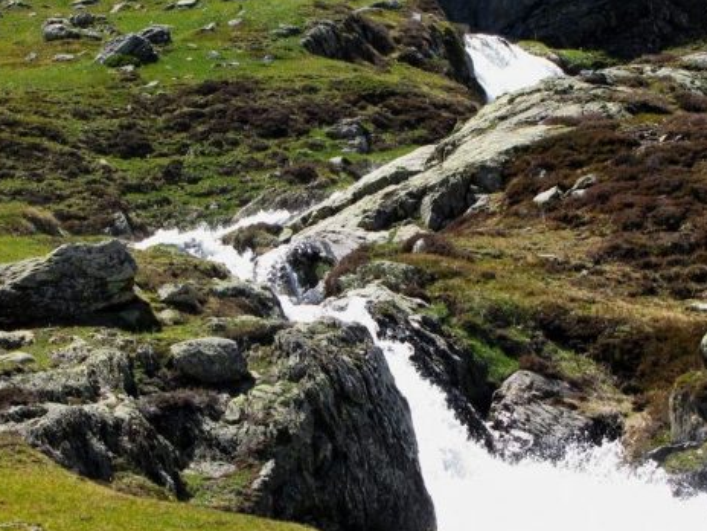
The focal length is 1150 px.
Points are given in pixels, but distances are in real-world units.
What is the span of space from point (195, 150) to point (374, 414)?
145ft

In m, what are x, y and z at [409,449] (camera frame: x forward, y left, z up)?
(28.89, -1.40, -4.63)

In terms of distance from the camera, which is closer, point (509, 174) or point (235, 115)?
point (509, 174)

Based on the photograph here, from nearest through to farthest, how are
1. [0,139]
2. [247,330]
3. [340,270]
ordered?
[247,330] → [340,270] → [0,139]

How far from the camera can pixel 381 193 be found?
5638cm

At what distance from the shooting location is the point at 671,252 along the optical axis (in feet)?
149

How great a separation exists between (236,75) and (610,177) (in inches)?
1353

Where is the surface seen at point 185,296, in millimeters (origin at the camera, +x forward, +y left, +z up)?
(34103, 4946, -921)

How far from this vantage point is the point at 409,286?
41.9m

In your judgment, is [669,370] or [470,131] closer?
[669,370]

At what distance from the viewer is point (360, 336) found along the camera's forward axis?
99.6ft

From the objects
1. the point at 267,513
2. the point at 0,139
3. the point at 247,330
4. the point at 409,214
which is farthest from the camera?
the point at 0,139

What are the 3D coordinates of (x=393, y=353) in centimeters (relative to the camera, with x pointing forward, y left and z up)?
(3651, -129, -279)

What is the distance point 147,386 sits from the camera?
27572mm

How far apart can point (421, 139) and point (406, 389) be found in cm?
4024

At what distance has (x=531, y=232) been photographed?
49.8 m

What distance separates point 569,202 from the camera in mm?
51294

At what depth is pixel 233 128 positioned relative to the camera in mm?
72080

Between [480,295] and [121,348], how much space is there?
632 inches

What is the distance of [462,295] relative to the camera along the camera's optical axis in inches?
1617

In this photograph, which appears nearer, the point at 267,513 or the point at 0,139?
the point at 267,513

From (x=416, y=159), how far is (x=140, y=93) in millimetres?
23119

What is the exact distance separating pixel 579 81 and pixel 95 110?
1179 inches
